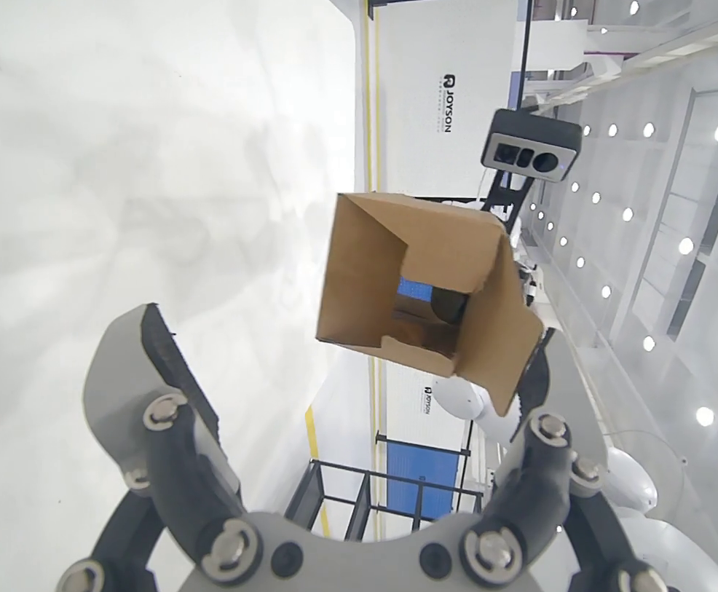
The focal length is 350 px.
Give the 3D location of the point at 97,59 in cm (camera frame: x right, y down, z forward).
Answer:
(-14.6, -13.2, 19.1)

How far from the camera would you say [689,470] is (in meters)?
3.463

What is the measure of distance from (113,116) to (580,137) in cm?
30.9

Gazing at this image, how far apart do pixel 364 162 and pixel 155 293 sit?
2820 millimetres

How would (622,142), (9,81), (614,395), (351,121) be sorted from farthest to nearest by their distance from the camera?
(622,142), (614,395), (351,121), (9,81)

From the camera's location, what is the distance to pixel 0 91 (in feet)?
0.482

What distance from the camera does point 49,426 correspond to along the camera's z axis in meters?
0.181

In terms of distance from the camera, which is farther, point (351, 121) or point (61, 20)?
point (351, 121)

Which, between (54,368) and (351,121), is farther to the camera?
(351,121)

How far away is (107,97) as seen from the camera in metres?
0.201

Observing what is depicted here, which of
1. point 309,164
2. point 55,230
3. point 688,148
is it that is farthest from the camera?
point 688,148

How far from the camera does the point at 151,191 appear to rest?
238 millimetres

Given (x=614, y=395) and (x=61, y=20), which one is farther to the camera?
(x=614, y=395)

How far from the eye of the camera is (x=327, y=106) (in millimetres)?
522

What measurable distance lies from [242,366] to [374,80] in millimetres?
2932

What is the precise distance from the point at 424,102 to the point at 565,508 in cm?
304.3

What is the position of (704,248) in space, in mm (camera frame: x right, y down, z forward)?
(3939, -554, 3714)

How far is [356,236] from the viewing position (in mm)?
177

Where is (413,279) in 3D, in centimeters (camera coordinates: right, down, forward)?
(2.7, -0.8, 17.5)

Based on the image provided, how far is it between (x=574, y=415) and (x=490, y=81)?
2993 millimetres

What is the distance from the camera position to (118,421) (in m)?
0.072

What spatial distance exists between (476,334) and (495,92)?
2.919 metres

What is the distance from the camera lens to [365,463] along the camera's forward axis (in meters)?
3.538
